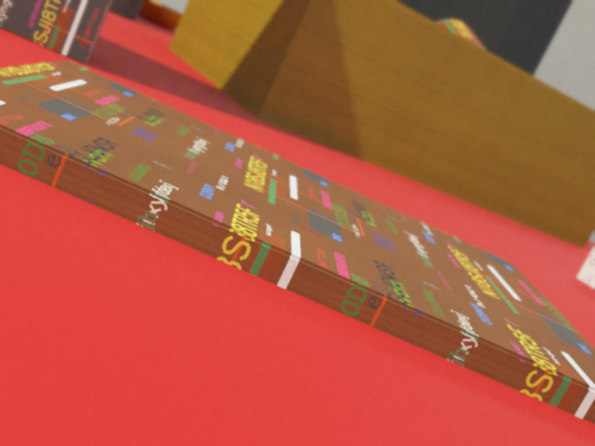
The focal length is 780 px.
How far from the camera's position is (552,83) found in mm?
3988

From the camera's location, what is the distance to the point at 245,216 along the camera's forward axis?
0.24 meters

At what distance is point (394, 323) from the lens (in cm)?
22.6

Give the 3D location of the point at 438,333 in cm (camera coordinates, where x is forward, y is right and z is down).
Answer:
(22.7, 4.1, 3.2)

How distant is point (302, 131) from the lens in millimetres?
591

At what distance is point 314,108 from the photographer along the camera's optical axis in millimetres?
587

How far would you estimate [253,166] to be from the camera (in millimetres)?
323

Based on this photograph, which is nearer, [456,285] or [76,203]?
[76,203]

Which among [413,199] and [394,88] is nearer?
[413,199]

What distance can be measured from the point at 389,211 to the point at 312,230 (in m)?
0.12

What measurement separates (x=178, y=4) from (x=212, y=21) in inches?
139.70

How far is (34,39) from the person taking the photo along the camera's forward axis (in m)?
0.43

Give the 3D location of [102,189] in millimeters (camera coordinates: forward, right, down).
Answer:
(215, -54, -9)

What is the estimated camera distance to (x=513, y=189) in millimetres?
697

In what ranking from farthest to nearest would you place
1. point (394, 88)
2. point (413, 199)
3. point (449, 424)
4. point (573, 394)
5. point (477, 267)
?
1. point (394, 88)
2. point (413, 199)
3. point (477, 267)
4. point (573, 394)
5. point (449, 424)

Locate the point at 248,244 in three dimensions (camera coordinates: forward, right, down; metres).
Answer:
(0.220, -0.014, 0.006)

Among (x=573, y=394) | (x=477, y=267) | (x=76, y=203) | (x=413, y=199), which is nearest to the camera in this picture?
(x=76, y=203)

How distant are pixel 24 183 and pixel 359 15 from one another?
408 millimetres

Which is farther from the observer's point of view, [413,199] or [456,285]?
[413,199]

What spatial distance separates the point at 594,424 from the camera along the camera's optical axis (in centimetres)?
23.4

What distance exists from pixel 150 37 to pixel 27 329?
71.8 centimetres

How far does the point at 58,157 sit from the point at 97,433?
0.374ft

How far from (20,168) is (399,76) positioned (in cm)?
43.3
